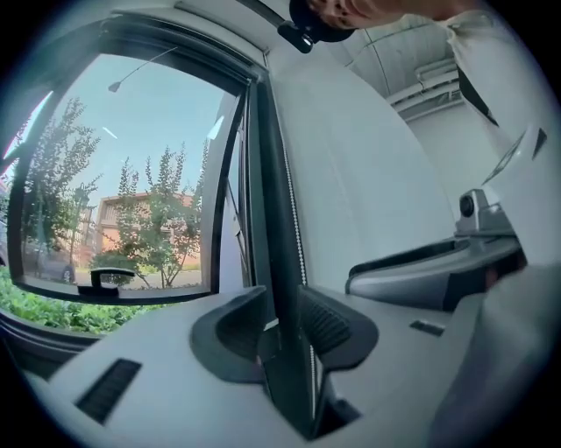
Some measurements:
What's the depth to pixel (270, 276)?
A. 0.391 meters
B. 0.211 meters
B.
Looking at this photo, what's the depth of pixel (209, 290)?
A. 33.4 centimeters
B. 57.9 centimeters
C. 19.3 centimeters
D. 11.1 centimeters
A.
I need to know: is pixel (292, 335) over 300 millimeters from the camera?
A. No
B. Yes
A.
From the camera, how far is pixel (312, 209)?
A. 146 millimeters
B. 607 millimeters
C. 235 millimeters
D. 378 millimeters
C.
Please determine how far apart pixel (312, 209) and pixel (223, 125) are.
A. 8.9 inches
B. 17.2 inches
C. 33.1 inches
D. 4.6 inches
B.
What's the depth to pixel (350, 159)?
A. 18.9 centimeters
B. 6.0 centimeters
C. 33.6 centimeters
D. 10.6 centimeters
A.
